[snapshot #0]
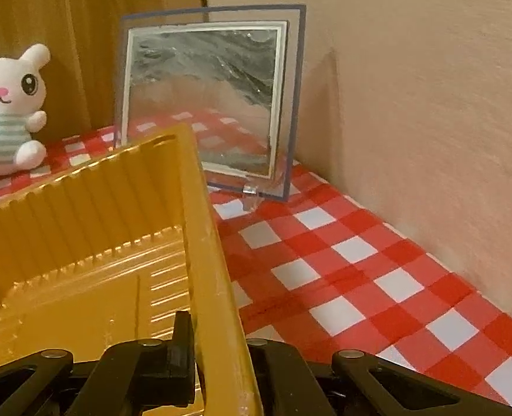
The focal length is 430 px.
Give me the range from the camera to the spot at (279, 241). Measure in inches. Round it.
14 inches
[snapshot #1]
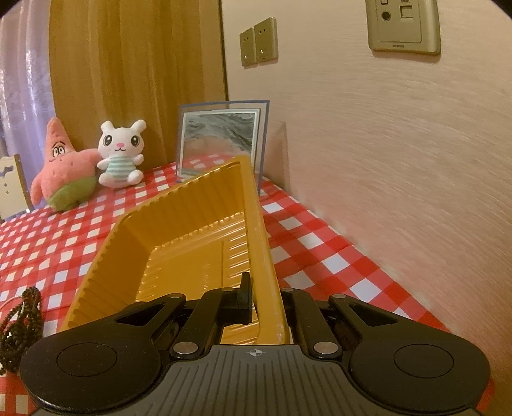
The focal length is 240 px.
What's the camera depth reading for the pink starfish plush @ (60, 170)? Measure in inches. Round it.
17 inches
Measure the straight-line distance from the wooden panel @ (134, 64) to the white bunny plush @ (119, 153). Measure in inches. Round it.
10 inches
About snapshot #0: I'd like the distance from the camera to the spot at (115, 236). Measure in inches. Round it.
11 inches
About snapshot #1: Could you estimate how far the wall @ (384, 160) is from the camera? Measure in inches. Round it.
9 inches
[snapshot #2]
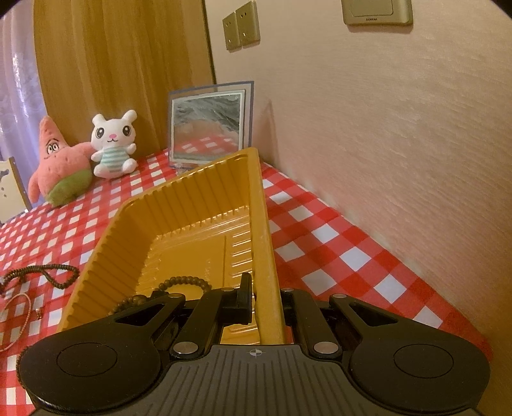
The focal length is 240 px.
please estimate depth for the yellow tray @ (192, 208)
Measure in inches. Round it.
12 inches
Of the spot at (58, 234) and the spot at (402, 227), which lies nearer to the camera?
the spot at (402, 227)
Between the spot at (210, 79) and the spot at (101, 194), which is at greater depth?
the spot at (210, 79)
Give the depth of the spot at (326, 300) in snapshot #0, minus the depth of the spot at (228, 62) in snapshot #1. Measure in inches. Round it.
-10 inches
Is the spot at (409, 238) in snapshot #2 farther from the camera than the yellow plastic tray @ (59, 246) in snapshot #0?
nope
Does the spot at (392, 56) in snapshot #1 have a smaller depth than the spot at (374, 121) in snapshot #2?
yep
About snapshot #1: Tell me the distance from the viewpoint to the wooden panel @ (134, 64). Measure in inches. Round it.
19 inches
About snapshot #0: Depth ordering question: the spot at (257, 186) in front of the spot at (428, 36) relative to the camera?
nope
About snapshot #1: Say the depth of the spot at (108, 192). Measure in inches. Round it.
21 inches
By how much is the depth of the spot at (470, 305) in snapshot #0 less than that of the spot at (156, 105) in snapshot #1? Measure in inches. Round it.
11 inches
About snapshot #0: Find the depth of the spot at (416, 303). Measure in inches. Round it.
11 inches
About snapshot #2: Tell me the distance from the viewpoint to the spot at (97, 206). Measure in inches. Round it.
17 inches
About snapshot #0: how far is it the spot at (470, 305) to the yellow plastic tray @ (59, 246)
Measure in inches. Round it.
11 inches
